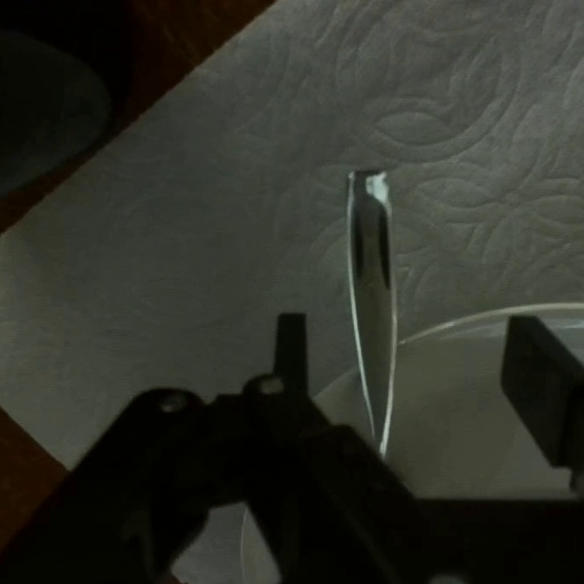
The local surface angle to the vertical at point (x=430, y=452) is 82°.
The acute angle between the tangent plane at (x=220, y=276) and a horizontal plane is 0°.
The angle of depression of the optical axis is 67°.
